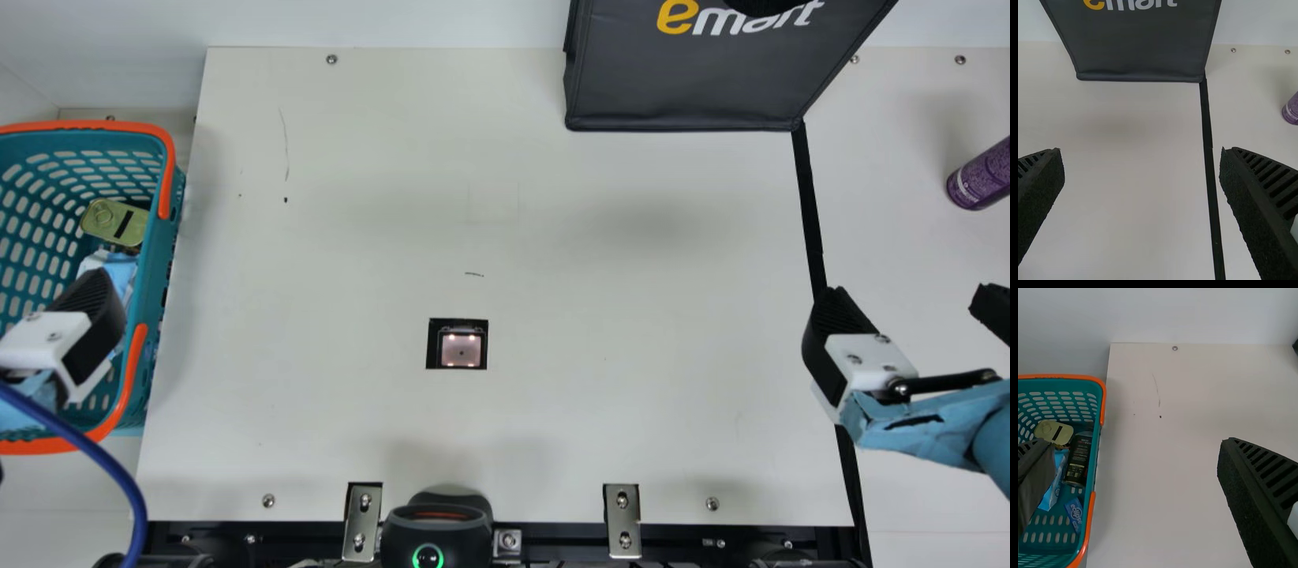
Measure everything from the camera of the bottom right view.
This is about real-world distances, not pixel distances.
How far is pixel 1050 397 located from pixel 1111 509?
31.0 centimetres

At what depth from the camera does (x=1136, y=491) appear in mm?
429

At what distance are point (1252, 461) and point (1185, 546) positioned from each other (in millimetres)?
351

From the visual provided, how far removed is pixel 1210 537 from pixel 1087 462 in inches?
12.16

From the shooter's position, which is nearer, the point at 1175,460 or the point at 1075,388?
the point at 1175,460

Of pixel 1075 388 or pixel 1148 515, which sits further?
pixel 1075 388

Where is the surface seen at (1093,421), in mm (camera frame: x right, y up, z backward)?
(-177, 17, -620)

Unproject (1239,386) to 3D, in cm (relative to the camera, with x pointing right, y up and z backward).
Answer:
(19.4, 9.8, -54.1)

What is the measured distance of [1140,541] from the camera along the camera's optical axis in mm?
392

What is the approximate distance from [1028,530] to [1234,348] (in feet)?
2.212

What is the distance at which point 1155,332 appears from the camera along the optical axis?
1.855 ft

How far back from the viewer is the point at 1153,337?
1.902 ft

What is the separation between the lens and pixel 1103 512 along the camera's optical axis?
411 millimetres

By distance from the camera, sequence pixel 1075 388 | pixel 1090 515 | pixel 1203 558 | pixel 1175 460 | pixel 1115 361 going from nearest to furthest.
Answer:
1. pixel 1090 515
2. pixel 1203 558
3. pixel 1175 460
4. pixel 1075 388
5. pixel 1115 361

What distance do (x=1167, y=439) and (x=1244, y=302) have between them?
0.349 metres

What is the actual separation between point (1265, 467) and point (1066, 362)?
2.184 ft

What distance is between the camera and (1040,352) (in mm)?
608

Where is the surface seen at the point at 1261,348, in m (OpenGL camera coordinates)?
(0.271, 0.209, -0.596)

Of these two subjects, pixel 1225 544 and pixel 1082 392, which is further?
pixel 1082 392

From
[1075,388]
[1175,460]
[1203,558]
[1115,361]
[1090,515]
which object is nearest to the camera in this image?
[1090,515]

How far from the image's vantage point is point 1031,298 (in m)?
0.475

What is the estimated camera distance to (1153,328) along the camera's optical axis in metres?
0.555

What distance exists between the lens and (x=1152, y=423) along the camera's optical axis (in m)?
0.493
